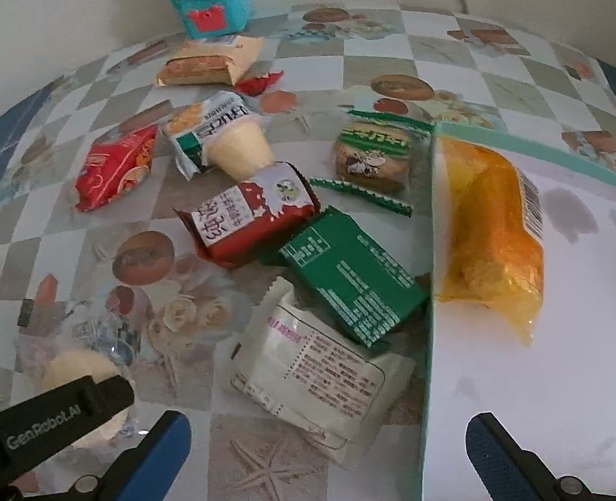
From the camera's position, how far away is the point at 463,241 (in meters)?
0.157

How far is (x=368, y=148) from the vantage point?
0.199 m

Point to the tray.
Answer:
(428, 422)

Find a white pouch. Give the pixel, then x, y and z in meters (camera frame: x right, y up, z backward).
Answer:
(320, 368), at (0.006, -0.054, -0.148)

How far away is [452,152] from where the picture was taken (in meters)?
0.177

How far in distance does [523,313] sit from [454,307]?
1.58 inches

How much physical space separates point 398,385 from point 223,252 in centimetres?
11.4

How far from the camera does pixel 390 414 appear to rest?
15.0 cm

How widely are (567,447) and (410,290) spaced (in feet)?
0.454

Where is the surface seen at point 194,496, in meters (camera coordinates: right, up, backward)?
(-0.066, -0.131, -0.139)

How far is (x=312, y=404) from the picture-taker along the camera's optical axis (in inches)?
5.58

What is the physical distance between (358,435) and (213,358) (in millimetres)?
89

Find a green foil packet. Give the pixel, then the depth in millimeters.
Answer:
(352,281), 157 millimeters

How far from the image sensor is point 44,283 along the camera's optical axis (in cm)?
21.4

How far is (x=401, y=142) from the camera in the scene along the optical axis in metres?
0.197

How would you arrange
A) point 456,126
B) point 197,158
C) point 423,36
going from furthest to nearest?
point 423,36 → point 197,158 → point 456,126

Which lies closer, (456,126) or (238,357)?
(238,357)

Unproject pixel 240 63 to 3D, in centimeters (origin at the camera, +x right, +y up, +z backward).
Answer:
(-6.0, 16.9, -25.9)

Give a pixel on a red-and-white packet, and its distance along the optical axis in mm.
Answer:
(250,216), 180 mm

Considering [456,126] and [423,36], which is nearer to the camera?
[456,126]

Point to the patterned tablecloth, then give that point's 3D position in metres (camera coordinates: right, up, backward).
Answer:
(266, 470), at (-0.023, -0.112, -0.143)

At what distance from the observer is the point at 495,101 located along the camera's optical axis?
0.793 ft

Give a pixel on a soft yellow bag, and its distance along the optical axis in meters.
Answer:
[493, 227], 0.143 meters
